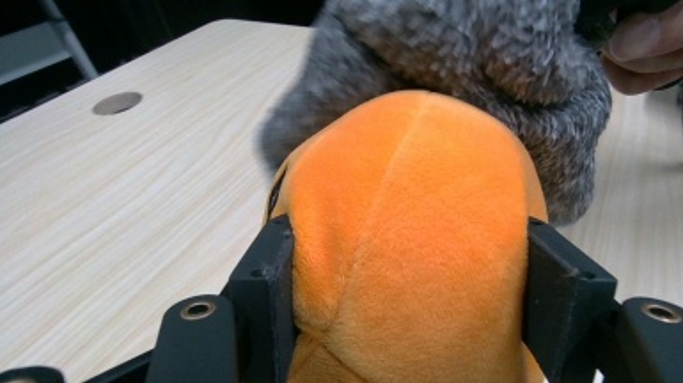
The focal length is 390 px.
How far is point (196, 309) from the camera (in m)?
0.067
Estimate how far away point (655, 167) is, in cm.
28.1
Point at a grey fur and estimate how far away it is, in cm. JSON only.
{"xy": [492, 52], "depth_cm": 11.8}
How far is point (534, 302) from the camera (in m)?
0.081
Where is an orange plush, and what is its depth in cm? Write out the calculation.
Location: (408, 199)
Endpoints: (294, 256), (525, 261)
Size in pixels = sqrt((525 - 294)^2 + (261 - 256)^2) = 231 px
True size ≈ 5.0 cm
Distance from the camera = focal length * true size / size in pixels = 390 * 5.0 / 231 = 8.4 cm
